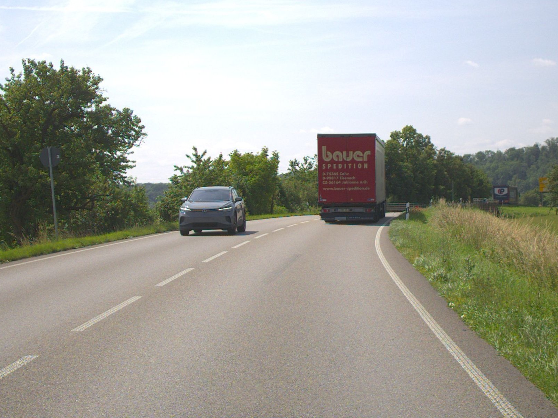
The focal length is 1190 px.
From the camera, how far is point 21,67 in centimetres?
4882

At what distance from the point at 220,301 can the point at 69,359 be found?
554cm

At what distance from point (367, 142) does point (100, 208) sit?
14.3 m

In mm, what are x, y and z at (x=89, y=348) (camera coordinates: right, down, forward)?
(-1778, 1295, 11203)

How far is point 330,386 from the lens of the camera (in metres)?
9.17

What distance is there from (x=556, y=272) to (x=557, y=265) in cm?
27

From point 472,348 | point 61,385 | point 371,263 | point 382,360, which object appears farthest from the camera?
point 371,263

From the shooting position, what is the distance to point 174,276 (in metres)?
20.0

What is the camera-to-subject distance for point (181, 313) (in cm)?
1432

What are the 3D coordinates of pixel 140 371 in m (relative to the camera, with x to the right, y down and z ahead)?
(-1.13, 1.32, 9.78)

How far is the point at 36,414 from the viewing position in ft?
26.1

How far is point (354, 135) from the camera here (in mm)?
51377

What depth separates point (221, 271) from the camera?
21.2 m

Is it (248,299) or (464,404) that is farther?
(248,299)

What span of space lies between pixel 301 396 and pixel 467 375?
1.68 m

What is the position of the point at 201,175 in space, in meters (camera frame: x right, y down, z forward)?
(-5.01, -2.15, 76.76)

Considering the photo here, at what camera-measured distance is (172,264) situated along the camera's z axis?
76.1 feet

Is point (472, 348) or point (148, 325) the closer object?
point (472, 348)

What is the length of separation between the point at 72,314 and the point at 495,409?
713cm

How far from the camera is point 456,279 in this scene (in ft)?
63.0

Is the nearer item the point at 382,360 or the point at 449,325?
the point at 382,360

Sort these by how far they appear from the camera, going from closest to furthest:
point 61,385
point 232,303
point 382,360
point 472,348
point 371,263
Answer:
1. point 61,385
2. point 382,360
3. point 472,348
4. point 232,303
5. point 371,263

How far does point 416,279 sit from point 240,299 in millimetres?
4684
